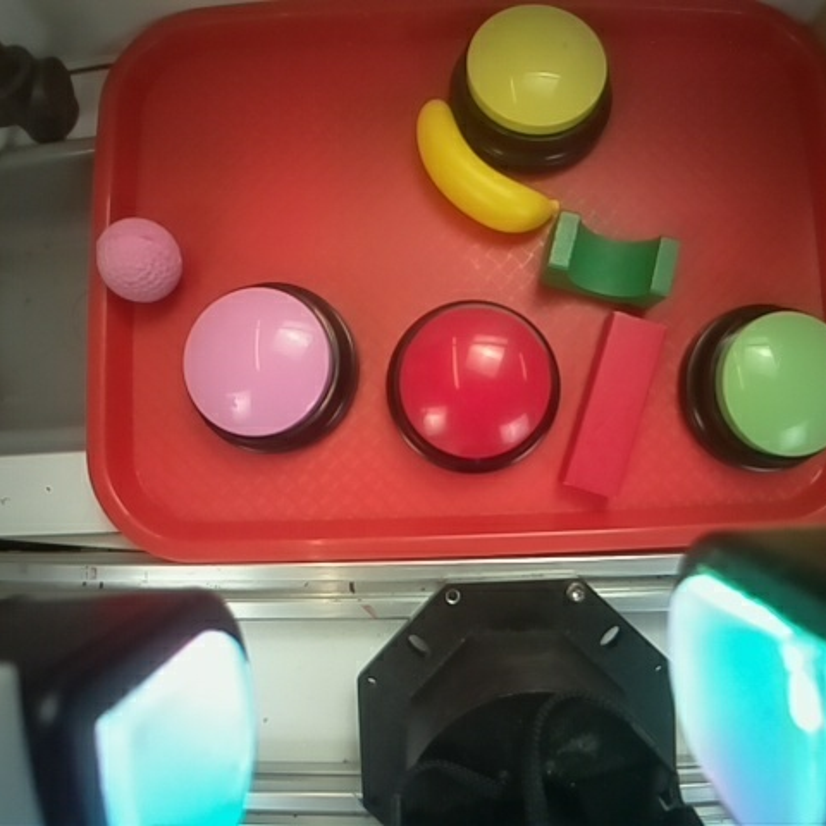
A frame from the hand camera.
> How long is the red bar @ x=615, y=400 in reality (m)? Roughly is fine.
0.09 meters
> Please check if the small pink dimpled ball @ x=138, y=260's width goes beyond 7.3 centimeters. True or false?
false
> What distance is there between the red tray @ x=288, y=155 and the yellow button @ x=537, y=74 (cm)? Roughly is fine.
14 centimeters
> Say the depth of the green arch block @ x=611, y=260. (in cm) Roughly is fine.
29 centimeters
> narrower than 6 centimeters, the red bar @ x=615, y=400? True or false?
true
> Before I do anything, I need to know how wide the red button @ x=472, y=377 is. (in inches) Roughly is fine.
3 inches
